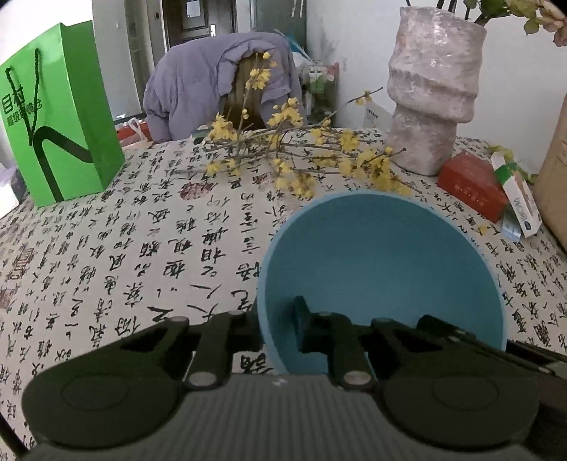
camera depth of point (140, 134) - 108 cm
point (89, 160) depth value - 31 cm
direct distance point (363, 28)–point (441, 240) - 157 cm
Euclidean distance point (140, 134) to point (276, 250) - 125 cm
viewer distance to point (363, 28) - 113 cm
3D distance between point (138, 159) and point (89, 160) - 11 cm
point (276, 250) z-depth - 15 cm
point (156, 31) distance from lens - 294 cm
